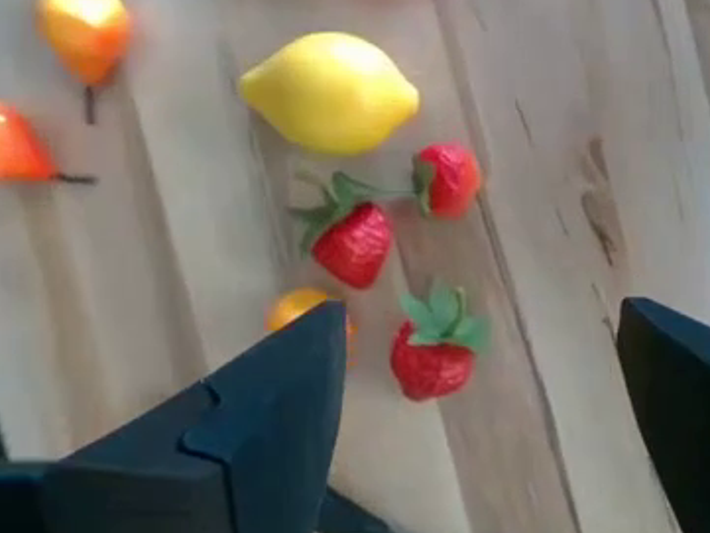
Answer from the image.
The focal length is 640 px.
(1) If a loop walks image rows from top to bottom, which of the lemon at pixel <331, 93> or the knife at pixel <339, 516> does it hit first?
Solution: the lemon
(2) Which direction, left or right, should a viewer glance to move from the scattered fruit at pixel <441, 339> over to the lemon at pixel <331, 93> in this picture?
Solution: left
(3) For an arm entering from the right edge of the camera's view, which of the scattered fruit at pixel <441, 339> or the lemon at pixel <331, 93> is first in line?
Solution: the scattered fruit
